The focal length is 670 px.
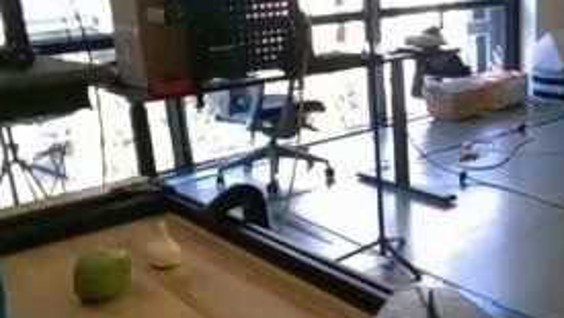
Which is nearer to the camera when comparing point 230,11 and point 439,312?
point 439,312

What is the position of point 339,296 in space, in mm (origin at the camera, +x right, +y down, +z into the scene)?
(49, 113, 542)

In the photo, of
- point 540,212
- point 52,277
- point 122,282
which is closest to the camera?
point 122,282

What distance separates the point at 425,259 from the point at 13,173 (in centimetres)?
183.5

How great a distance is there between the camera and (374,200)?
344.7 centimetres

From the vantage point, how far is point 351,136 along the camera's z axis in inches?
164.63

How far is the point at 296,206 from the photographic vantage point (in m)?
3.478

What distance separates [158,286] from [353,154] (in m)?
3.509

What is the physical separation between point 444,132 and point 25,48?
3.562 metres

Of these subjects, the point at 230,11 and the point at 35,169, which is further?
the point at 35,169

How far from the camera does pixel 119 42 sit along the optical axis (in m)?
2.645

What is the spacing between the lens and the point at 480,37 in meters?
4.621

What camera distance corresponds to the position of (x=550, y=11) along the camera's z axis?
4.535 metres

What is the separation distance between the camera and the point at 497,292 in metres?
2.315

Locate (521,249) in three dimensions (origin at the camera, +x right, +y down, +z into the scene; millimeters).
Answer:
(1001, 375, 2651)

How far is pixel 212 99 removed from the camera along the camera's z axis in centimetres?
377.1

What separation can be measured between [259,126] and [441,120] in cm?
152.3

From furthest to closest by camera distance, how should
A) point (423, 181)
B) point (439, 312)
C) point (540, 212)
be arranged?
point (423, 181)
point (540, 212)
point (439, 312)

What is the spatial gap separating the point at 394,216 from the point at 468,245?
0.507m

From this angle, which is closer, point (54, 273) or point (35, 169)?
point (54, 273)

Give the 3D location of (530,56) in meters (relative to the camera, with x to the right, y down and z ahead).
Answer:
(1.799, -0.743, 4.670)

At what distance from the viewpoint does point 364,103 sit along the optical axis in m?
4.079

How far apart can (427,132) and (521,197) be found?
1.328m
